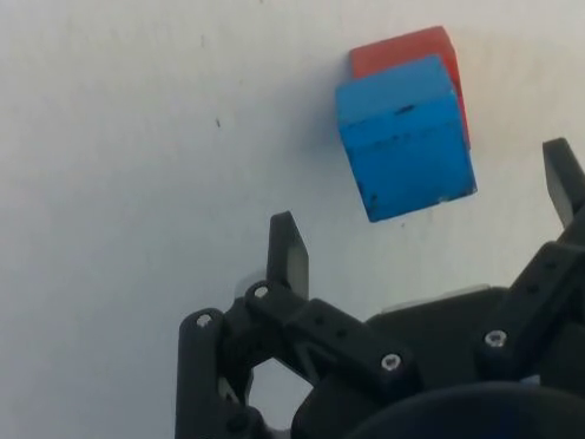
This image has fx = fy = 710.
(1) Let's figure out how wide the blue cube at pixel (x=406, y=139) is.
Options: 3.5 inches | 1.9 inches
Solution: 1.9 inches
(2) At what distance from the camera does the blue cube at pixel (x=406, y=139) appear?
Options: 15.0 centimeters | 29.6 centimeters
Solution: 29.6 centimeters
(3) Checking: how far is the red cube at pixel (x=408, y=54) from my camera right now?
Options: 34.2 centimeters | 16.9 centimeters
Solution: 34.2 centimeters
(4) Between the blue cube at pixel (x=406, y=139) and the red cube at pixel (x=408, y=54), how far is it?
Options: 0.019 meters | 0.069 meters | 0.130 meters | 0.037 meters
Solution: 0.069 meters
